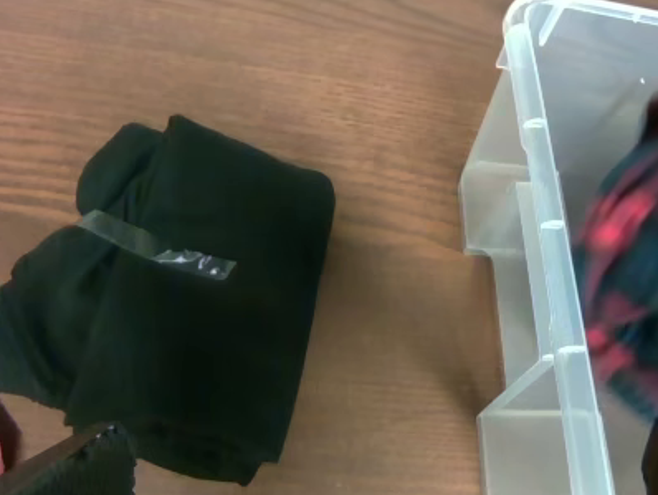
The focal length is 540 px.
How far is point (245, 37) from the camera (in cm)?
40.0
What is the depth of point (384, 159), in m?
0.377
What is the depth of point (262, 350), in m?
0.262
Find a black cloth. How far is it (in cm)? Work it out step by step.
Pixel: (144, 345)
Edges: (46, 240), (305, 345)
Apparent span = √((305 − 46)² + (345 − 240)²) = 279 px
Real span ≈ 13.6 cm
Distance from the camera = focal length × real span / apparent span = 540 × 13.6 / 279 = 26.3 cm
